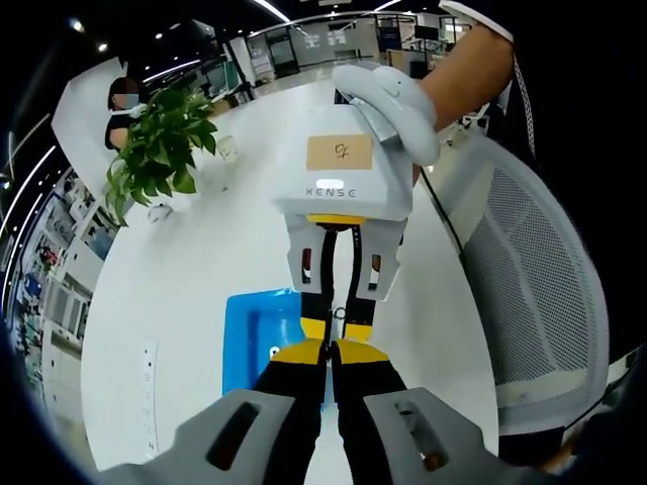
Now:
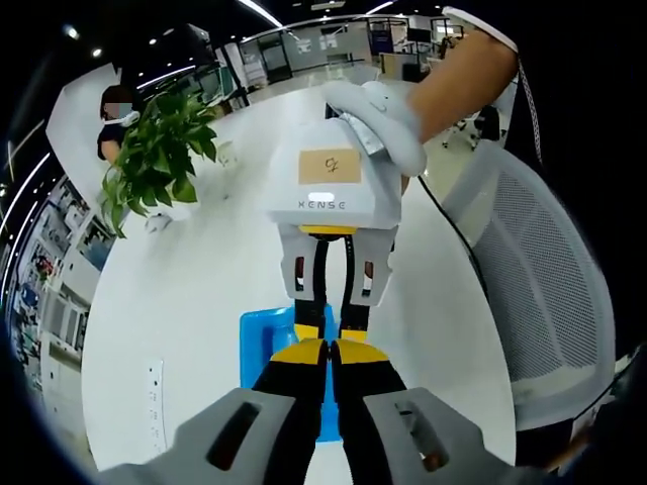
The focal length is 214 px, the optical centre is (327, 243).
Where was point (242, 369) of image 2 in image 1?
[225, 351]
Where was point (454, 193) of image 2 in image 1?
[446, 187]
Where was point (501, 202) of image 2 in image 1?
[494, 198]
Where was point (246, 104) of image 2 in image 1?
[251, 98]
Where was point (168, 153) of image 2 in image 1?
[169, 146]
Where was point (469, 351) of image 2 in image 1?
[452, 348]
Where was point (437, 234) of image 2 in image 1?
[426, 229]
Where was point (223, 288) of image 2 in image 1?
[217, 275]
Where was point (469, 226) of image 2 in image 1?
[460, 222]
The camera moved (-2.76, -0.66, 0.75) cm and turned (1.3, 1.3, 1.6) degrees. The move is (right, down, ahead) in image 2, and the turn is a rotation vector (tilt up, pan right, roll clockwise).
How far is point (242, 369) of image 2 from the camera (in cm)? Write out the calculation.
Same point in image 1: (225, 351)
Lens distortion: too large to triangulate
Depth ≈ 21.1 cm
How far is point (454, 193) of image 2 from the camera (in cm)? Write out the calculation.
Same point in image 1: (446, 187)
Lens distortion: too large to triangulate
Depth ≈ 33.7 cm
